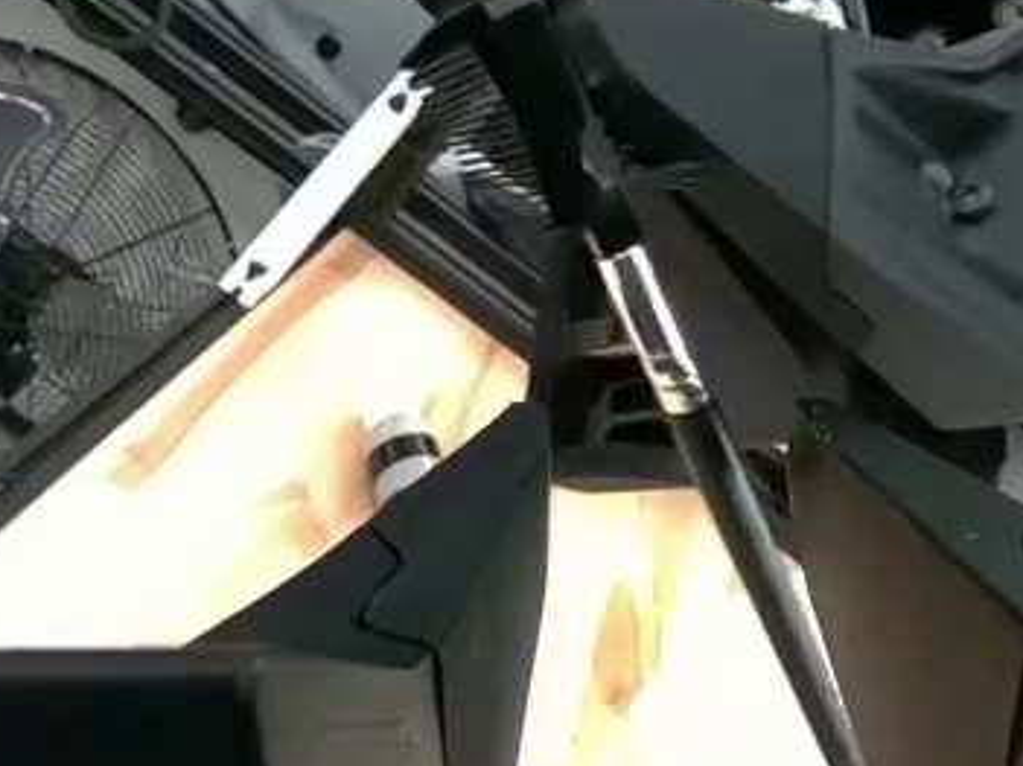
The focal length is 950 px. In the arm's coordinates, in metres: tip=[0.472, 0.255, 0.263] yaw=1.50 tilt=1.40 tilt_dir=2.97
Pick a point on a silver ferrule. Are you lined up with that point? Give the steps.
Silver ferrule: pixel (636, 292)
Where the gripper would land, going straight down: (694, 450)
Gap right in the picture ≈ -0.014 m
Gap up in the picture ≈ 0.006 m
Picture right, in the arm's axes = (cos(yaw), sin(yaw)) = (cos(1.50), sin(1.50)) = (0.071, 0.997)
Picture up, in the arm's axes = (-sin(yaw), cos(yaw)) = (-0.997, 0.071)
Move = gap right * picture right + gap up * picture up = -0.014 * (0.071, 0.997) + 0.006 * (-0.997, 0.071) = (-0.007, -0.014) m
New position = tip + move = (0.472, 0.255) + (-0.007, -0.014) = (0.465, 0.241) m
Length of the move = sqrt((-0.007)^2 + (-0.014)^2) = 0.016 m
Lined up (within 0.02 m)? 0.016 < 0.02, so yes
